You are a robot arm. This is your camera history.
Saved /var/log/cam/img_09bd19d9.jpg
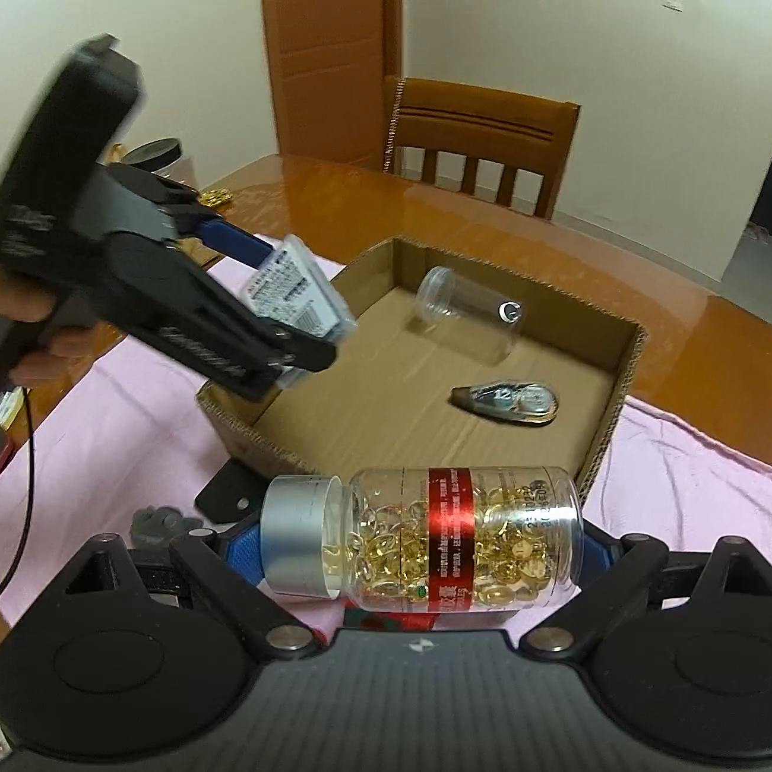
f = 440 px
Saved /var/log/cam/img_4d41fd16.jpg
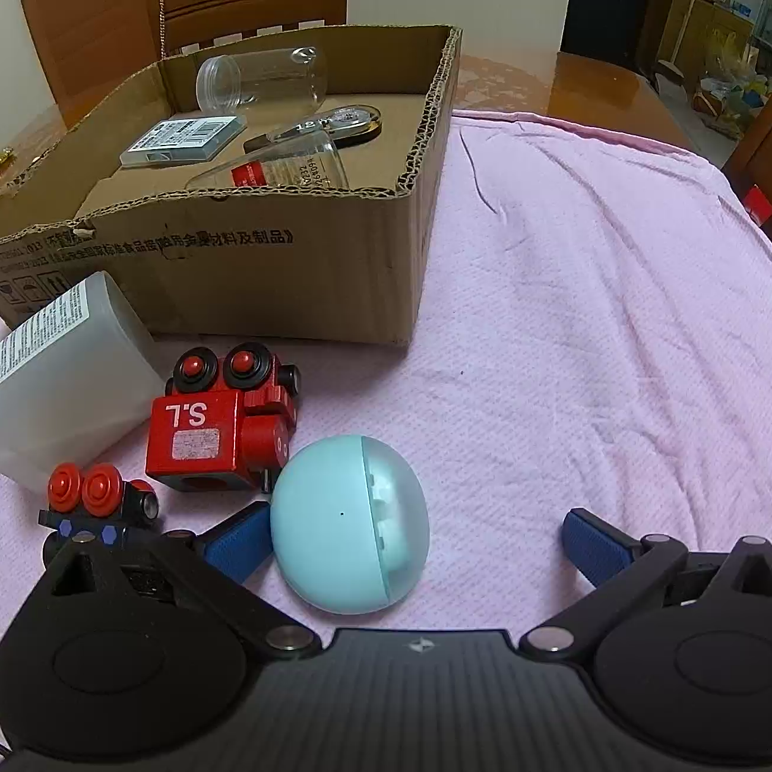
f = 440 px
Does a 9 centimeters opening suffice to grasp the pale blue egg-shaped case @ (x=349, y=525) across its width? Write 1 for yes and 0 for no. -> 1
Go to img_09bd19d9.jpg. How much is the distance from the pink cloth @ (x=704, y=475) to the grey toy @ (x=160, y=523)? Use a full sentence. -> Going straight from the pink cloth @ (x=704, y=475) to the grey toy @ (x=160, y=523) covers 43.1 centimeters.
